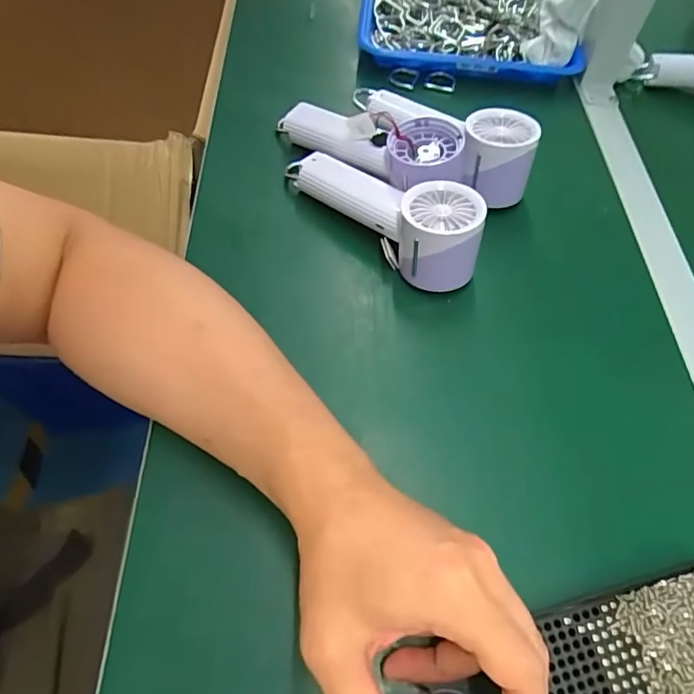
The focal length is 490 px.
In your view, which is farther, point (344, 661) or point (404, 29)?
point (404, 29)

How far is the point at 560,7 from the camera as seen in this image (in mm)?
498

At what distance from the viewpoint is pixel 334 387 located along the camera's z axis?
1.278 feet

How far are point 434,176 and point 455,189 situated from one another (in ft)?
0.066

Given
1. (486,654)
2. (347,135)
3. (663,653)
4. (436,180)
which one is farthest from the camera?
(347,135)

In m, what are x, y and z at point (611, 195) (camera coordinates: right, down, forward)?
(0.260, -0.148, 0.465)

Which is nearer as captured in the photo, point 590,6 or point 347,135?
point 347,135

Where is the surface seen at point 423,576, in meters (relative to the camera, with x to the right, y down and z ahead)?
(0.033, 0.097, 0.205)

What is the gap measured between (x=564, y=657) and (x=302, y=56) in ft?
3.088

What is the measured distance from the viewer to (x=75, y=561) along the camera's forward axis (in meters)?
0.416

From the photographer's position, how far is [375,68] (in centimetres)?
56.3

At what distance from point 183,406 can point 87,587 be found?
223 millimetres

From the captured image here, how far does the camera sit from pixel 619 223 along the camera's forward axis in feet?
1.496

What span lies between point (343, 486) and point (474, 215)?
0.220m

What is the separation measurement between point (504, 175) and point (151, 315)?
297 mm

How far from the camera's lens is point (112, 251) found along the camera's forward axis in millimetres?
330

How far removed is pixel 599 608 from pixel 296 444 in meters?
0.196

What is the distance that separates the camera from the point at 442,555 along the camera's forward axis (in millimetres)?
211

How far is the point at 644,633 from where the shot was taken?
0.260 metres

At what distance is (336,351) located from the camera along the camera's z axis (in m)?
0.379

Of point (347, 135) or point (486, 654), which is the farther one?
point (347, 135)

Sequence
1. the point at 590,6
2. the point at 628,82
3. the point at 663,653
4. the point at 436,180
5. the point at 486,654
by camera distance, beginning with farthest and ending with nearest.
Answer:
the point at 628,82
the point at 590,6
the point at 436,180
the point at 663,653
the point at 486,654

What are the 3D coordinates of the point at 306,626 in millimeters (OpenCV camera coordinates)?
(-17, 121, 216)
